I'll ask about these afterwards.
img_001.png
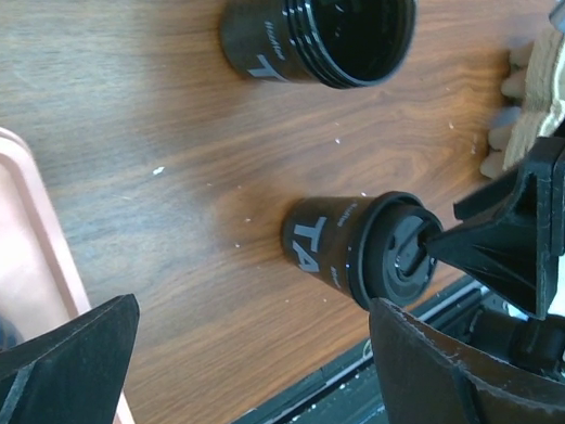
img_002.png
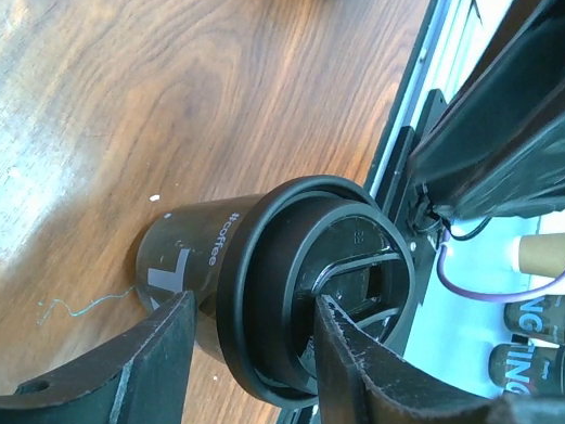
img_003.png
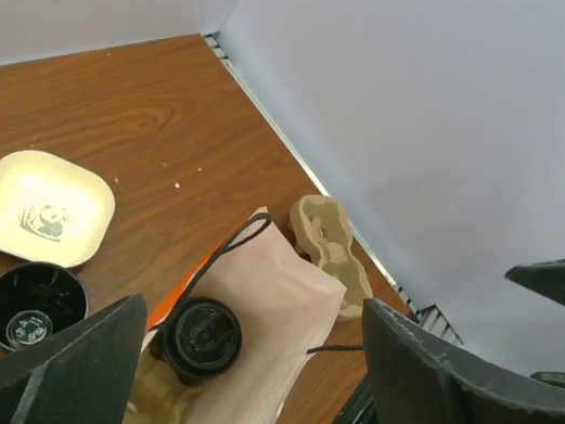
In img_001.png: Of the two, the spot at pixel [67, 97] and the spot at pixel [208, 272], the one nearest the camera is the spot at pixel [67, 97].
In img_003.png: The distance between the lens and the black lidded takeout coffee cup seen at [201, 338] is forty-five centimetres.
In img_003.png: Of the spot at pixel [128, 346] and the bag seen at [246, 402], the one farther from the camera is the bag seen at [246, 402].
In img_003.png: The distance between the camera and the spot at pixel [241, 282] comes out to forty-six centimetres.
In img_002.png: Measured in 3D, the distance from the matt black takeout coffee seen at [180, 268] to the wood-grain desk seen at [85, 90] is nine centimetres.
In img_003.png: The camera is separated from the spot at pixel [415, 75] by seventy-two centimetres.
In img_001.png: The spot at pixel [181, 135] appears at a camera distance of thirty centimetres.
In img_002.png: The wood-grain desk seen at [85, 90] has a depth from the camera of nineteen centimetres.
